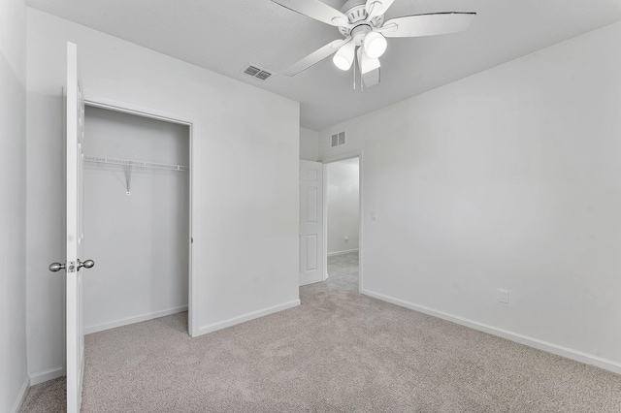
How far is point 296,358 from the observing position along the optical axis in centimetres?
220

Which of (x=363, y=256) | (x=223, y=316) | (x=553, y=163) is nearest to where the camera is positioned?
(x=553, y=163)

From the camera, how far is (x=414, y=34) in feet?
5.08

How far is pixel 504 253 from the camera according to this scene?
2.59 m

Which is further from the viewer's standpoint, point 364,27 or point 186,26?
point 186,26

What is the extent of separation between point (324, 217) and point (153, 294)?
2640mm

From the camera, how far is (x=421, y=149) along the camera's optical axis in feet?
10.6

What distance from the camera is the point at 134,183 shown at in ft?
9.51

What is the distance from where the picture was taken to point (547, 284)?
2344 millimetres

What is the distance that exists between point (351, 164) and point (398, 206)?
13.7 feet

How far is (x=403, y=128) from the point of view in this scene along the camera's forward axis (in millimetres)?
3428

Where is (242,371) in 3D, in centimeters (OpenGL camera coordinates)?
(-51, -123, -202)

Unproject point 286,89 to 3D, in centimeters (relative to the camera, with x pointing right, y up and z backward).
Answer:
(-27, 134, -312)

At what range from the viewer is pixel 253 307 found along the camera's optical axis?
3.04 metres

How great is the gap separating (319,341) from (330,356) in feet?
0.85

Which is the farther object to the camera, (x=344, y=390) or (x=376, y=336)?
(x=376, y=336)

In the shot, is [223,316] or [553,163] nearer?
[553,163]

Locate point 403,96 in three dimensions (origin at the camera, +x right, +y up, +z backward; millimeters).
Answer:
(1125, 1337, -3305)

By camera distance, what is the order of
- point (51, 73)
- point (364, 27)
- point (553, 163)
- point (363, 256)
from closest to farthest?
1. point (364, 27)
2. point (51, 73)
3. point (553, 163)
4. point (363, 256)

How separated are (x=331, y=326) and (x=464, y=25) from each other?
104 inches

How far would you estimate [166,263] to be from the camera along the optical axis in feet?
10.3

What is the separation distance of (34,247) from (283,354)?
6.49ft

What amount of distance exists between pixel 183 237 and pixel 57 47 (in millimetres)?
2007
